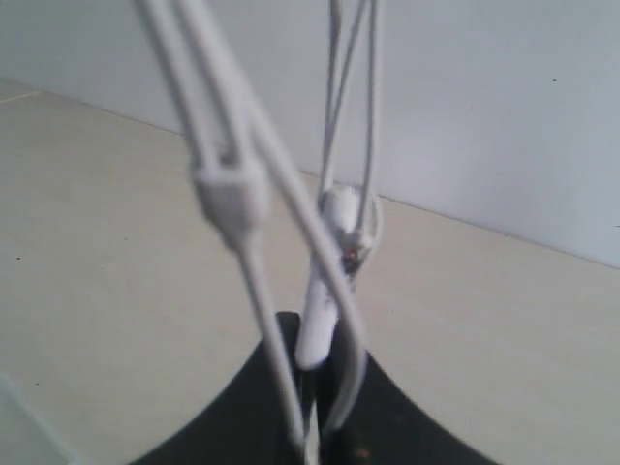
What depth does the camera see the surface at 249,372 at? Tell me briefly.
The surface at 249,372 appears at a camera distance of 0.086m.
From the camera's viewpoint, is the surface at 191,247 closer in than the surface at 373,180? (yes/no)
Yes.
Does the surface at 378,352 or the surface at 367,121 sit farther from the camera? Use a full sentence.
In terms of distance to the camera, between the surface at 378,352 and the surface at 367,121 the larger belongs to the surface at 367,121.
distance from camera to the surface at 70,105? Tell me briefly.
The camera depth at the surface at 70,105 is 0.780m.
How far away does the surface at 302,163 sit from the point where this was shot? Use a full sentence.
Seen from the camera, the surface at 302,163 lies at a depth of 0.615m.
